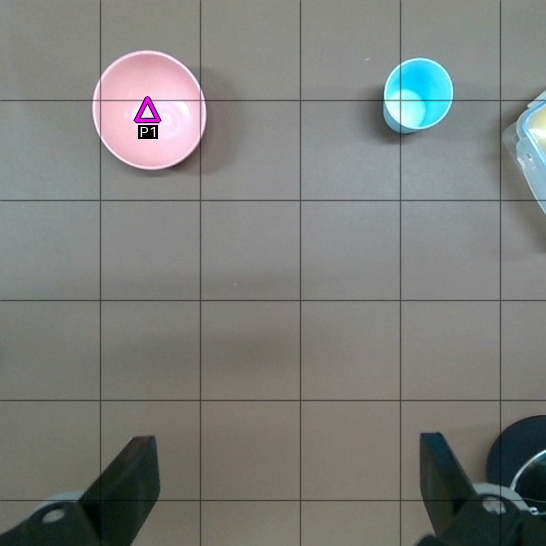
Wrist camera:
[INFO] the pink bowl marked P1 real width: 13.4 centimeters
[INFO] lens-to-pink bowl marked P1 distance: 55.6 centimeters
